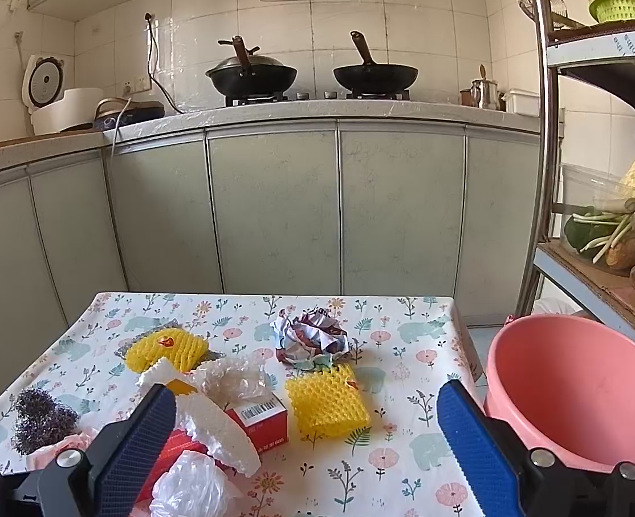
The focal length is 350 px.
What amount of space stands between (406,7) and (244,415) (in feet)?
5.747

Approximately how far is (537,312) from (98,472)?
1125 millimetres

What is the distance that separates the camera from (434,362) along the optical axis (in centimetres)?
33.9

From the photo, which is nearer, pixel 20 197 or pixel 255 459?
pixel 255 459

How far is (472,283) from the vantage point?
3.786ft

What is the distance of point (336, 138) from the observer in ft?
3.288

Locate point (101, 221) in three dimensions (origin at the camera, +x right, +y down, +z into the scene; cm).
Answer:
(-71.9, -13.7, 101.6)

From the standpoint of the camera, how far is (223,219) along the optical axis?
1.093 meters

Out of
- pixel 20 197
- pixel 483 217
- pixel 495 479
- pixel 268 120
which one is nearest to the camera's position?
pixel 495 479

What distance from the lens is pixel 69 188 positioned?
0.841 meters

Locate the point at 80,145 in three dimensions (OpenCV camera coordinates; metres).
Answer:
(-0.716, -0.363, 0.856)

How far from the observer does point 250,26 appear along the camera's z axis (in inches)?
53.42

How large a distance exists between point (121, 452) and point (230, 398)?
18.4 centimetres

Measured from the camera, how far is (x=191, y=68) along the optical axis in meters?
1.423

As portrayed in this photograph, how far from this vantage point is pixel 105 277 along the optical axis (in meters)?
1.035

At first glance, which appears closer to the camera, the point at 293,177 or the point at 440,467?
the point at 440,467

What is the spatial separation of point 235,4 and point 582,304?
173.3 centimetres

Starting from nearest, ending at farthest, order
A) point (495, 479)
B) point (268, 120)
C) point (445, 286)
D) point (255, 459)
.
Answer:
point (495, 479) < point (255, 459) < point (268, 120) < point (445, 286)

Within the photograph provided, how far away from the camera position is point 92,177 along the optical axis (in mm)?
955

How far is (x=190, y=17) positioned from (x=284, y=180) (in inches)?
43.31

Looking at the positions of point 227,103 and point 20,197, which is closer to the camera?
point 20,197

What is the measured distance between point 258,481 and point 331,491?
5.4cm

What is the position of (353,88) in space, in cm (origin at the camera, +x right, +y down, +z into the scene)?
(13.3, -62.4, 118.1)
